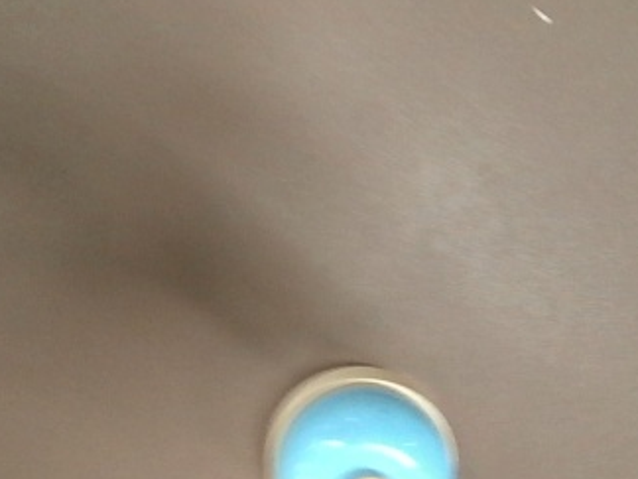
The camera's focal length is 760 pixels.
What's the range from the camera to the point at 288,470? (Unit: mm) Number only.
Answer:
239
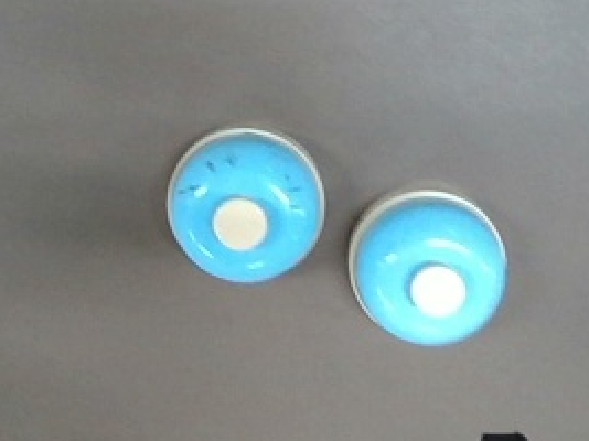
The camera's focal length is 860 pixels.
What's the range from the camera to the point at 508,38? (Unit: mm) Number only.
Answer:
340
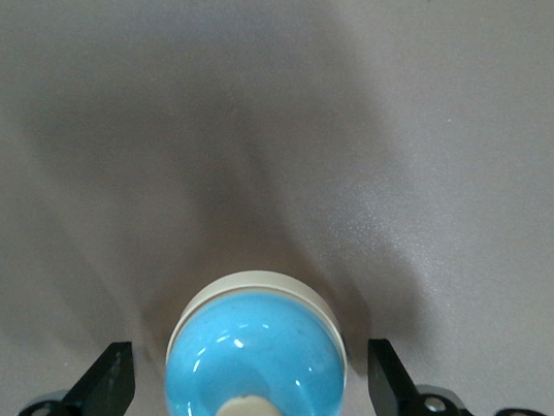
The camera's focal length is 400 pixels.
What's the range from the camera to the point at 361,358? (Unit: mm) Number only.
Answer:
148
